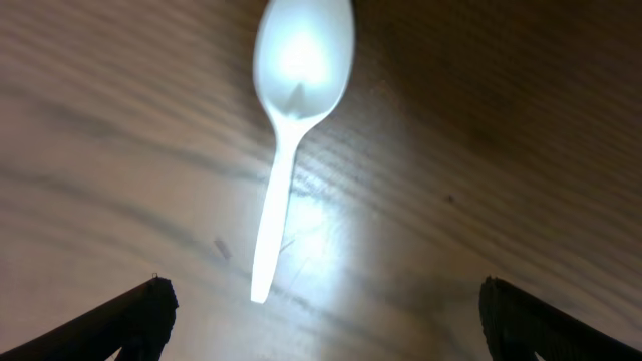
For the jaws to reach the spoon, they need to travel 0.7 cm to the left, 6.3 cm up and 6.5 cm forward.
